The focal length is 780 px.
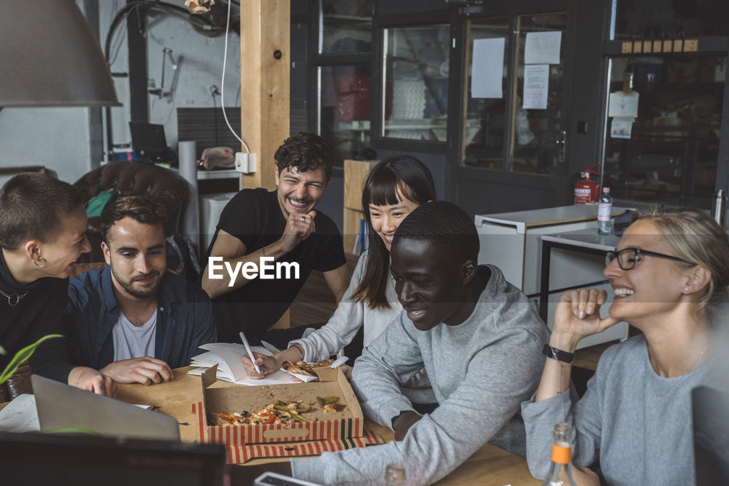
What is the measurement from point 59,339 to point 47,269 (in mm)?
212

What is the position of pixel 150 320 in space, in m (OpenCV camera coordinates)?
(-0.68, 0.25, 2.45)

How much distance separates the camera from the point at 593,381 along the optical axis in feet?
5.64

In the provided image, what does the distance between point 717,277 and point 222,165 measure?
6016mm

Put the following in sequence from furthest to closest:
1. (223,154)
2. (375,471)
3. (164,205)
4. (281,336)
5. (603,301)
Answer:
(223,154) > (164,205) > (281,336) > (603,301) > (375,471)

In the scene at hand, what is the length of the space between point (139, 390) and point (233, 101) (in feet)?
22.5

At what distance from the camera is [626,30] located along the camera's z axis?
5149mm

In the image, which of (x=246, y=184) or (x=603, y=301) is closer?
(x=603, y=301)

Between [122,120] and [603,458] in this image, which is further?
[122,120]

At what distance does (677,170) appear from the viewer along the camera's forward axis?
510cm

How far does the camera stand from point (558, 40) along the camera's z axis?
5.53m

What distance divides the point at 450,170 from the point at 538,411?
4939 millimetres

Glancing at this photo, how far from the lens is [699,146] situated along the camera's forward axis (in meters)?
4.97

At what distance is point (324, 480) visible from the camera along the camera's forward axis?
1439 mm

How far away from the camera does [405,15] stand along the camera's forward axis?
22.3 ft

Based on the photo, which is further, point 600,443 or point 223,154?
point 223,154

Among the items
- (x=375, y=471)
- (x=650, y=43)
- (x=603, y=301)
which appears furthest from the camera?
(x=650, y=43)

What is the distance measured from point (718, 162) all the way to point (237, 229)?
124 inches

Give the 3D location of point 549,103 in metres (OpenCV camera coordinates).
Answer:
(1.31, -0.99, 5.64)

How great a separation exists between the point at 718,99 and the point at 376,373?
12.3ft

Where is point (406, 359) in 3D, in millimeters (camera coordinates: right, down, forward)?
(107, 302, 2025)

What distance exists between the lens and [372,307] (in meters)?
2.56

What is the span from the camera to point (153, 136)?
280 inches
